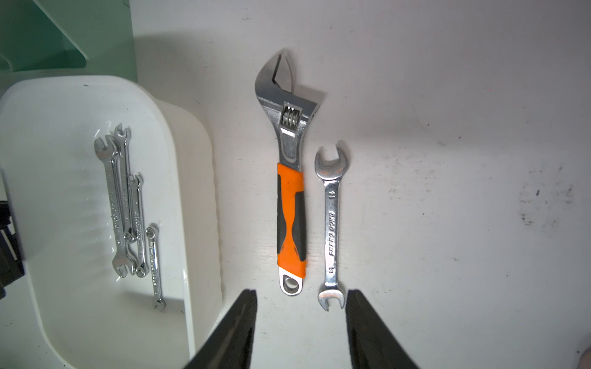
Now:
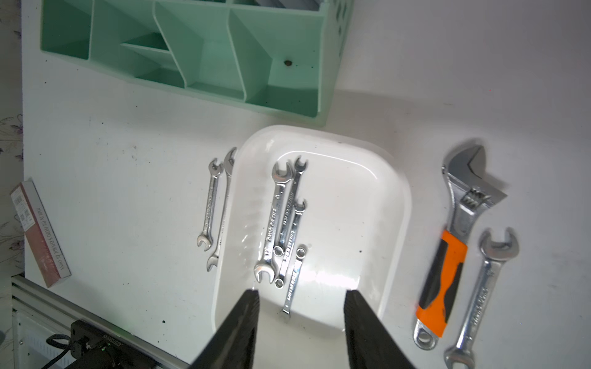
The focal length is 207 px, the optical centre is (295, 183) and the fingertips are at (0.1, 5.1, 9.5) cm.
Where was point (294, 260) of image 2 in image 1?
[147, 242]
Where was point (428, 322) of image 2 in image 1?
[285, 265]
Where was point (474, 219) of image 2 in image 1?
[298, 141]
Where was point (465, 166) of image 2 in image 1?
[270, 83]
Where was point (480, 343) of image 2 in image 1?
[345, 271]
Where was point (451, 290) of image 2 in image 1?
[296, 224]
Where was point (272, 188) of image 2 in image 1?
[102, 169]
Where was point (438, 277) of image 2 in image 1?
[281, 215]
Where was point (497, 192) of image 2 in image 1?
[307, 102]
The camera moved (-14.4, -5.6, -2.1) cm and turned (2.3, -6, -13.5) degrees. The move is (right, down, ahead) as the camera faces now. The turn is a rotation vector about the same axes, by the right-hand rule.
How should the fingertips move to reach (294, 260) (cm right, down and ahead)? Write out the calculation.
Same point in image 1: (147, 242)
Lens distortion: small
Without the rotation = (147, 242) rotated by (-2.3, 6, 13.5) degrees = (167, 215)
Disparity in x = 167 − 294 = -127 px
Pixels from centre = 167 − 295 = -128 px
Depth = (focal length × move right − pixels from centre × move ahead) / disparity = (207 × (-14.4) − (-128) × (-2.1)) / (-127) = (-2980.8 − 268.8) / (-127) = -3249.6 / (-127) = 25.6 cm
Right of the camera ≈ -0.2 cm
Down from the camera ≈ 8.8 cm
Offset = (right, down, depth) − fingertips = (-0.2, 8.8, 25.6) − (0.1, 5.1, 9.5) = (-0.3, 3.7, 16.1) cm
Would closing now pinch that exact spot? no
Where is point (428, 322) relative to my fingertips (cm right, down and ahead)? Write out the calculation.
Same point in image 1: (285, 265)
Lens distortion: small
Without the rotation = (285, 265) rotated by (-2.3, 6, 13.5) degrees = (286, 272)
Disparity in x = 286 − 428 = -142 px
Pixels from centre = 286 − 295 = -9 px
Depth = (focal length × move right − pixels from centre × move ahead) / disparity = (207 × (-14.4) − (-9) × (-2.1)) / (-142) = (-2980.8 − 18.9) / (-142) = -2999.7 / (-142) = 21.1 cm
Right of the camera ≈ 13.5 cm
Down from the camera ≈ 13.2 cm
Offset = (right, down, depth) − fingertips = (13.5, 13.2, 21.1) − (0.1, 5.1, 9.5) = (13.4, 8.1, 11.6) cm
Would closing now pinch that exact spot? no
